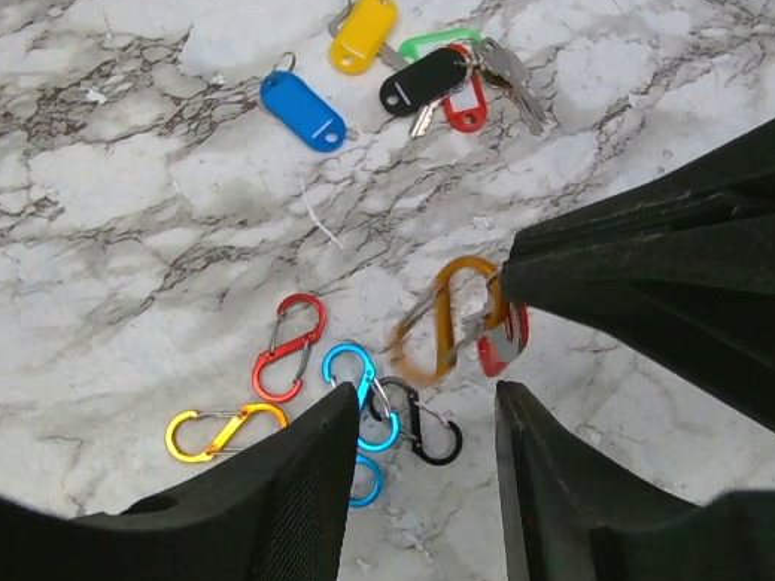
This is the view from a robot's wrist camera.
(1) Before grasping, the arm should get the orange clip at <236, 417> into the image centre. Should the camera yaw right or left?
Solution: left
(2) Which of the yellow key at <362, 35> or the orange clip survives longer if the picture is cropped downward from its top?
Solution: the orange clip
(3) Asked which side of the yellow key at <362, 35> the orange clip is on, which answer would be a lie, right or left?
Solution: right
